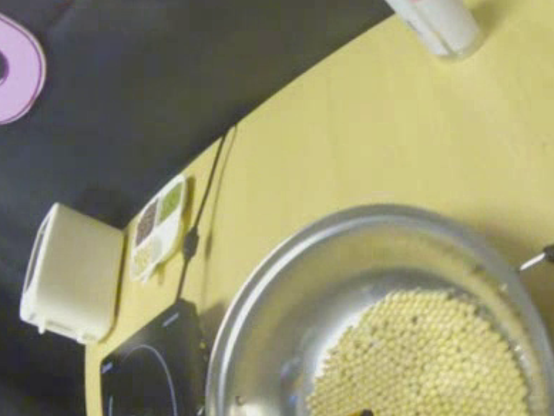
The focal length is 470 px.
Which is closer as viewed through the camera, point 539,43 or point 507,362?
point 507,362

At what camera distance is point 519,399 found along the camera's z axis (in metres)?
0.219

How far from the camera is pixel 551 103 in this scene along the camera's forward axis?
30.2cm

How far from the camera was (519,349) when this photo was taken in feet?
0.760

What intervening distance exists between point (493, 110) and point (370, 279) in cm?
19.1

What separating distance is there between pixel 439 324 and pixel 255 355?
0.147 meters

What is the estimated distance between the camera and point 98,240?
0.829 meters

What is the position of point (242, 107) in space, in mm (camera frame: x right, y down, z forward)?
(-61, -167, 685)

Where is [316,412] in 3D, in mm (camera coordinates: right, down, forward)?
(19, 183, 338)

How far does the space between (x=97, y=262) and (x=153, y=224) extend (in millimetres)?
162

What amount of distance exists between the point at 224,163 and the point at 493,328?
502 millimetres

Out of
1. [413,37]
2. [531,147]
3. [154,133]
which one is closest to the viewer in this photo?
[531,147]

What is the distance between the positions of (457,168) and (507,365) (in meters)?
0.182

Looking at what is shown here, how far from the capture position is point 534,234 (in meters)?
0.263

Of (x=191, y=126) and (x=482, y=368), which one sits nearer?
(x=482, y=368)

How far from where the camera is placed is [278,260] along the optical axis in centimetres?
33.2

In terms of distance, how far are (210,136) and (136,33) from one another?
0.227m

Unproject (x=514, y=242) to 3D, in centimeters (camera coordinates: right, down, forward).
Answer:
(15.6, 2.6, 27.2)

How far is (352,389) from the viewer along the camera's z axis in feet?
1.058

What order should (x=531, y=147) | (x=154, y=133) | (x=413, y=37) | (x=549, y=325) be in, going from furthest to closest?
(x=154, y=133), (x=413, y=37), (x=531, y=147), (x=549, y=325)

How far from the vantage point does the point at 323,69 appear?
1.981 feet

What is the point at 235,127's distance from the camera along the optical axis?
2.334 feet

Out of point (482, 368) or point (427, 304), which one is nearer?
point (482, 368)
